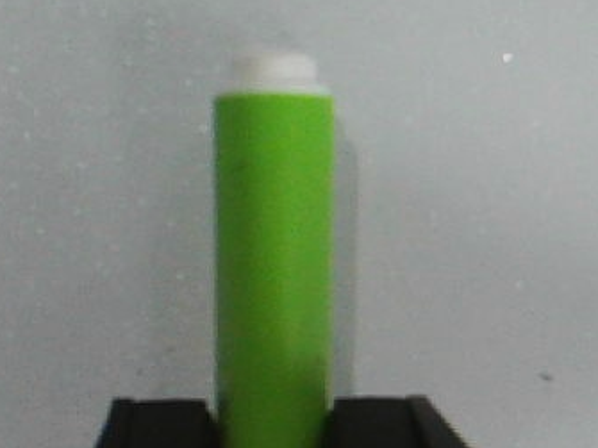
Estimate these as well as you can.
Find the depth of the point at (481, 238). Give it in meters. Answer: Roughly 0.125 m from the viewpoint.
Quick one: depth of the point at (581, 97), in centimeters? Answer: Approximately 12.4 cm.
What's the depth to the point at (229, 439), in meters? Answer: About 0.108 m.
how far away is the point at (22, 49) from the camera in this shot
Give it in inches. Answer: 4.8 in, roughly.
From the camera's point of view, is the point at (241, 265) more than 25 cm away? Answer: No
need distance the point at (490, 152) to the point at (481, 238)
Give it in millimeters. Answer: It comes to 12 mm.
